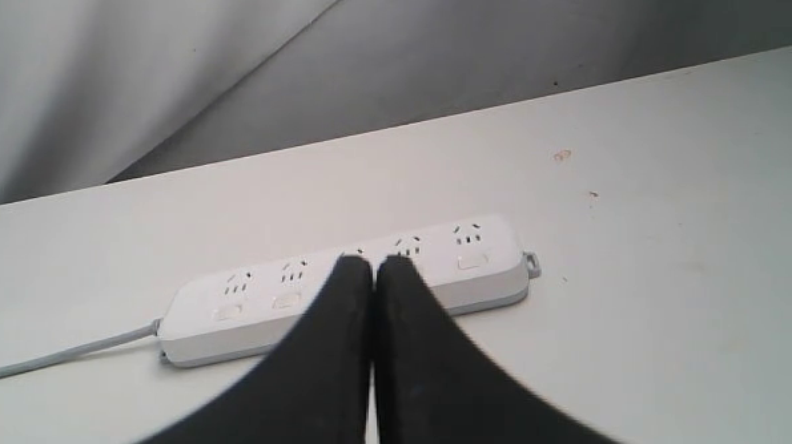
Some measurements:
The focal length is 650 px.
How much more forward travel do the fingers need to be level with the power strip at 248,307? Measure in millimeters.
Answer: ~272 mm.
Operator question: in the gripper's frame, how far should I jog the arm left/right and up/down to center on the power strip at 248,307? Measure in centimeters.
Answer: Left: 7.6 cm, then down: 17.3 cm.
